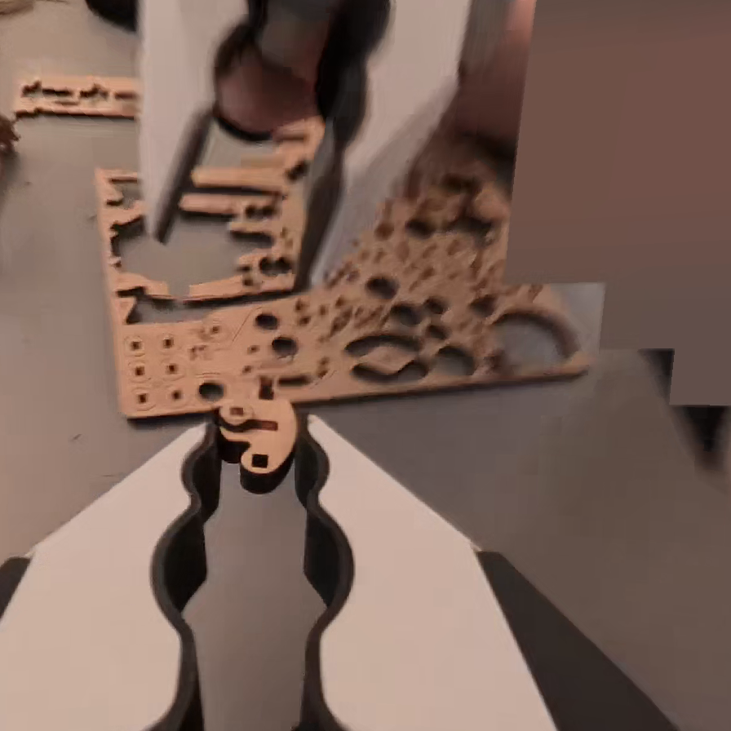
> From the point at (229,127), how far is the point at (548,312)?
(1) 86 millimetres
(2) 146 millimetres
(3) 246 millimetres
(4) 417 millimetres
2
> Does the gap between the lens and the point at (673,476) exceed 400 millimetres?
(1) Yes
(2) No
2
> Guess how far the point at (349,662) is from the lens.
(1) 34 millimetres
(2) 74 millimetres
2
